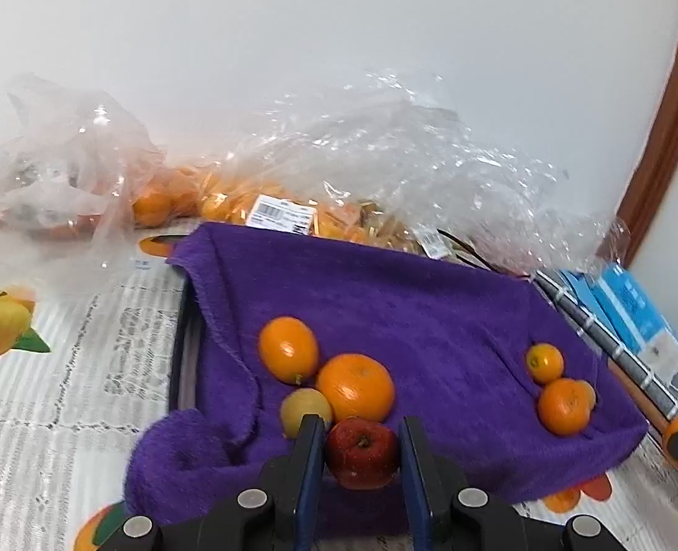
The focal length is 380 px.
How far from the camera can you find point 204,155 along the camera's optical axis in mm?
378

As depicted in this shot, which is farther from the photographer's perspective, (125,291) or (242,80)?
(242,80)

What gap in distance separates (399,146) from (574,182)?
1.131 ft

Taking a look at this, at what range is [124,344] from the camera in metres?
0.192

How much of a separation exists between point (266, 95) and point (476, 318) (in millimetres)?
317

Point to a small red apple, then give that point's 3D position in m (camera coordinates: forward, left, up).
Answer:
[359, 452], at (0.101, -0.006, -0.051)

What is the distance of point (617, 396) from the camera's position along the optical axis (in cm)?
24.1

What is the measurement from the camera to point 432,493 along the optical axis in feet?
0.238

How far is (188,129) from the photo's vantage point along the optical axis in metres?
0.371

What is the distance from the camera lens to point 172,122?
36.4 centimetres

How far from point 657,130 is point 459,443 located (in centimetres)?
73.3

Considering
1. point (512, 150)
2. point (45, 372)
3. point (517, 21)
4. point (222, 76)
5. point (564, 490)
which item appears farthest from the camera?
point (512, 150)

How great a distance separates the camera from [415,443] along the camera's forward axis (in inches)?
3.70

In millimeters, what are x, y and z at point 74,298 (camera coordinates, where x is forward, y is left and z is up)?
(208, 176, -9)

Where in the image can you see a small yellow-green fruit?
[305, 407]

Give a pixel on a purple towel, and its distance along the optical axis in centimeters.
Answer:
[416, 308], 31.1 centimeters

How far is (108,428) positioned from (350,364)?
124 millimetres

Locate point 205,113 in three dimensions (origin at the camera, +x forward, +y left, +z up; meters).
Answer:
(0.369, 0.145, 0.180)

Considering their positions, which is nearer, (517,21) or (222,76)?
(222,76)

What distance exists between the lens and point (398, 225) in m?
0.389
